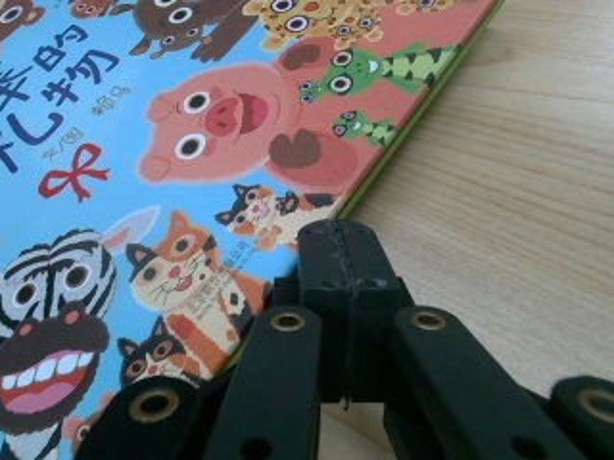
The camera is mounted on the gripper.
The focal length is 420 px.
**Question:** Say how far the spot at column 484, row 257 is from the spot at column 139, row 246. [cm] Return JSON.
**Answer:** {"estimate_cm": 9.3}

**Question:** Would the spot at column 392, row 340 be farther from the viewpoint than the spot at column 83, row 342? Return JSON.
**Answer:** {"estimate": false}

**Question:** does the spot at column 283, row 102 exceed 20 cm in distance from the camera
Return JSON.
**Answer:** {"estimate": false}

**Question:** The spot at column 139, row 246: less than 20 cm from camera? Return JSON.
**Answer:** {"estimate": true}

**Question:** Check: the spot at column 390, row 211 nearer than 28 cm to camera? Return JSON.
**Answer:** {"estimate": true}

**Question:** Any idea how far the spot at column 83, row 342 is from the spot at column 392, row 340 in cm? Return JSON.
**Answer:** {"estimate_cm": 7.8}

**Question:** What's the camera depth reading for the spot at column 484, row 257 in cm? Return JSON.
**Answer:** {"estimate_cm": 11.4}

**Question:** Tell me the distance from the camera to the spot at column 613, row 87. [cm] Return JSON.
**Answer:** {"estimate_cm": 13.1}

